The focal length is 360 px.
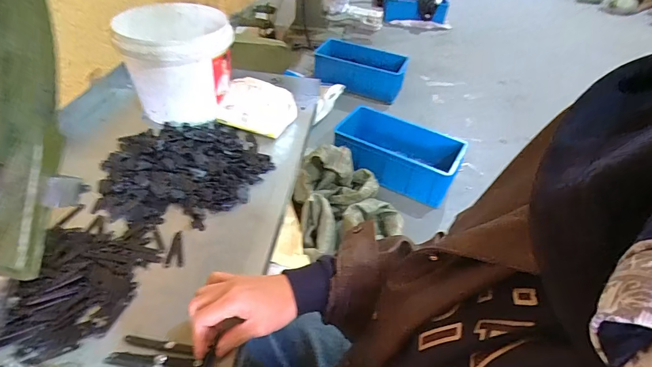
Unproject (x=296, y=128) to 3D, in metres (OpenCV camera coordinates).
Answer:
(-0.055, -0.101, 0.671)

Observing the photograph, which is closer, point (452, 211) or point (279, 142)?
point (279, 142)

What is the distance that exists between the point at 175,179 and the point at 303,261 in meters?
0.807

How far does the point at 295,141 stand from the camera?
0.648 meters

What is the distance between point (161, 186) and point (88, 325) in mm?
203

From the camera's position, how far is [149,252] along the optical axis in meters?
0.443

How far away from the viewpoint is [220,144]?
60.1cm

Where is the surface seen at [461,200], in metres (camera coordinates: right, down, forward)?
(0.658, 0.083, 1.767)

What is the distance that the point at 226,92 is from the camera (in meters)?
0.645

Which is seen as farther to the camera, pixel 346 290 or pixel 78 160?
pixel 78 160

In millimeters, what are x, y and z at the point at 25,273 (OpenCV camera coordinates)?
(-200, 60, 241)

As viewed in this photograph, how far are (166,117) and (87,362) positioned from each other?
41.3cm

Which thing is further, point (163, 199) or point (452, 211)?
point (452, 211)

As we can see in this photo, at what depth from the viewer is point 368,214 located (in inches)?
55.90

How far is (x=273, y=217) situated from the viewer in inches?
20.06

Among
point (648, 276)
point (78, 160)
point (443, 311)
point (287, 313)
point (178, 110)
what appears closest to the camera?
point (648, 276)

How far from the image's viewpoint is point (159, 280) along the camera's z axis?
0.420 meters

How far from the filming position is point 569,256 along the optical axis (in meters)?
0.183

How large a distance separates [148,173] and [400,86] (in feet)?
7.049

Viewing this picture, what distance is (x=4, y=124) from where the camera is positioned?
222 mm

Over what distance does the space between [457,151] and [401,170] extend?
30.5 centimetres

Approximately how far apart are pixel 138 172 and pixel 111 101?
0.789ft

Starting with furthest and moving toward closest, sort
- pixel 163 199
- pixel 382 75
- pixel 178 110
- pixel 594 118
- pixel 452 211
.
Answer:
1. pixel 382 75
2. pixel 452 211
3. pixel 178 110
4. pixel 163 199
5. pixel 594 118
